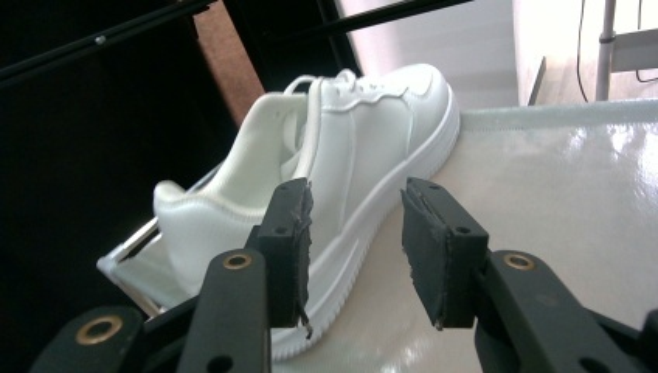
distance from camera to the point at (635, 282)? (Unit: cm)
That's 14.9 cm.
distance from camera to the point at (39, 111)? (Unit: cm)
That's 91.2 cm.
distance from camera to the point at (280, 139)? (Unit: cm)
That's 21.3 cm.
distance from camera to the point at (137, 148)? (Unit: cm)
That's 112.3 cm.
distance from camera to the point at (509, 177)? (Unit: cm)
That's 22.9 cm.
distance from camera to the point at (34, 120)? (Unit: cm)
That's 90.8 cm.
